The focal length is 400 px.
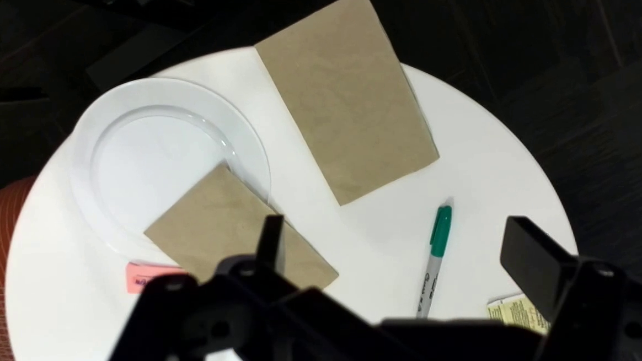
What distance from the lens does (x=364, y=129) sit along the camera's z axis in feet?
1.187

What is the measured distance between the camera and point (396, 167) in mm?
373

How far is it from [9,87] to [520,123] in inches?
52.96

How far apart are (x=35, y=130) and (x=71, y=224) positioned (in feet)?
2.918

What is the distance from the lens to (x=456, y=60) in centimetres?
106.9

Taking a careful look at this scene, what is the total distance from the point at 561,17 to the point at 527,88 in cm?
18.7

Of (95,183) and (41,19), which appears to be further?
(41,19)

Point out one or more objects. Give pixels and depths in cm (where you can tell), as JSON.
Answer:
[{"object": "transparent plate", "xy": [148, 161]}, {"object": "green pen", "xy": [435, 259], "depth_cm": 39.6}, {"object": "yellowish packet", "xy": [517, 311], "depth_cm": 42.1}, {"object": "brown paper", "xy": [346, 100], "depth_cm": 35.5}]

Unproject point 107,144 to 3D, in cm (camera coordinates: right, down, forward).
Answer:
(-19.1, -3.2, 36.1)

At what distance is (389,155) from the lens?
0.370 meters

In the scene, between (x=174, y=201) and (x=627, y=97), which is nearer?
(x=174, y=201)

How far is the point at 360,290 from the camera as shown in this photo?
41.1cm

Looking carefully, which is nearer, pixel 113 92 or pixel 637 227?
pixel 113 92

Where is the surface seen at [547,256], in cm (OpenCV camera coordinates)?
(7.2, 2.4, 13.0)

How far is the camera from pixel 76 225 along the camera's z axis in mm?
384

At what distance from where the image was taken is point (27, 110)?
3.494ft

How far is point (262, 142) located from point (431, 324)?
288 millimetres

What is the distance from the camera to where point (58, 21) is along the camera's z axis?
1.009 meters
